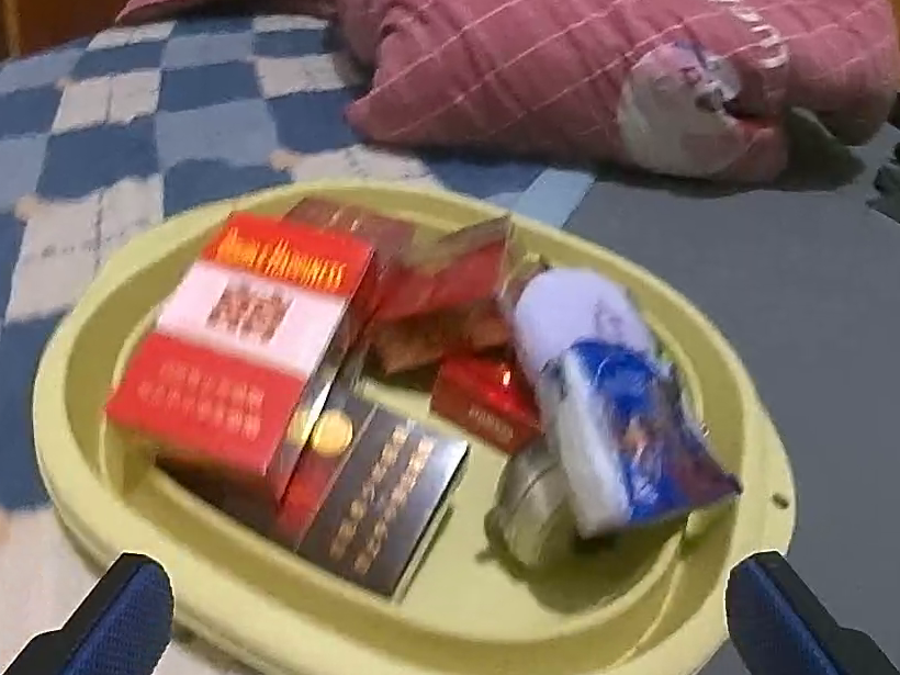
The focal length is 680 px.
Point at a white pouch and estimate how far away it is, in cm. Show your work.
Position in the image: (576, 312)
Endpoints: (510, 333), (634, 304)
Size in the image = √((634 − 510)² + (333 − 304)²) = 127 px
True size ≈ 5.2 cm
Depth = focal length × true size / size in the image = 680 × 5.2 / 127 = 27.8 cm
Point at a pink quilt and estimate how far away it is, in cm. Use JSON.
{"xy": [616, 8], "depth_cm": 46.9}
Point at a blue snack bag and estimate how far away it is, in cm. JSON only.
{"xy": [633, 441], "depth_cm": 21.8}
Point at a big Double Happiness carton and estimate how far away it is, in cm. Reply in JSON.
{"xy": [243, 348], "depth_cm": 23.2}
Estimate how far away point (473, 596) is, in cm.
23.2
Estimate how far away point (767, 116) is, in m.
0.538
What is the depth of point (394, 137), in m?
0.521
